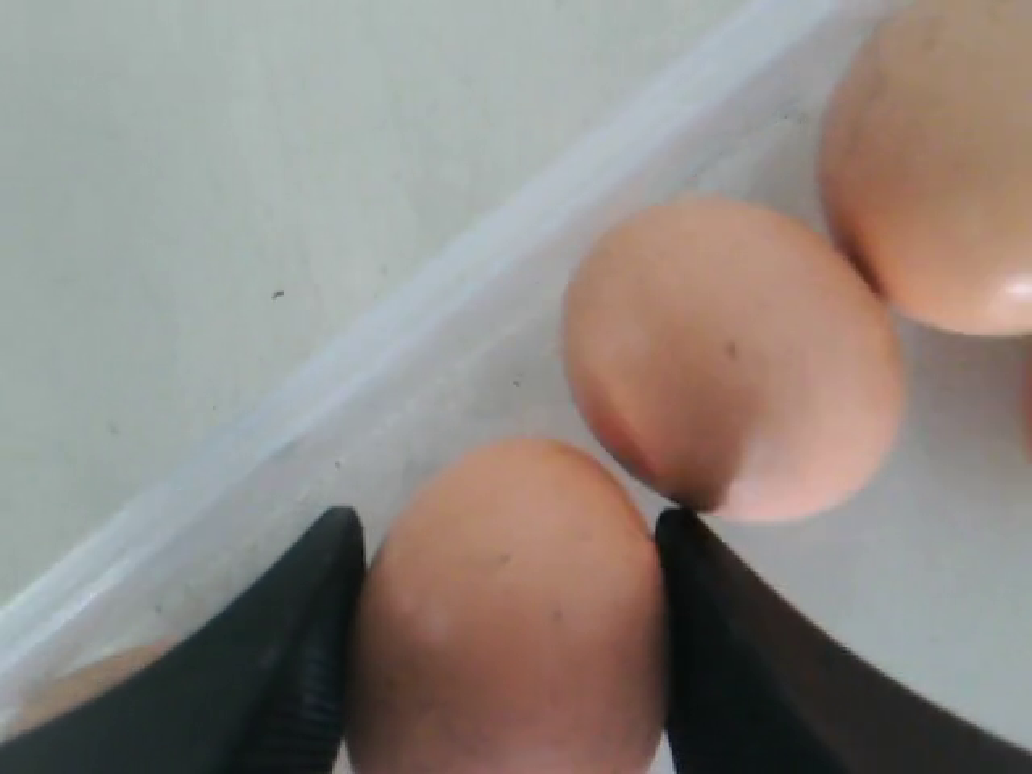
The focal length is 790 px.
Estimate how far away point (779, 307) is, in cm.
10.8
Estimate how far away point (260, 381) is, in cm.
15.6
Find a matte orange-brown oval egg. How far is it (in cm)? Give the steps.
Position in the image: (736, 371)
Opposite edges: (627, 466), (838, 255)
Span in pixels = sqrt((838 - 627)^2 + (466 - 255)^2) = 298 px
Real span ≈ 4.3 cm
Distance = focal length * real span / span in pixels = 790 * 4.3 / 298 = 11.4 cm
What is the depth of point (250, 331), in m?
0.156
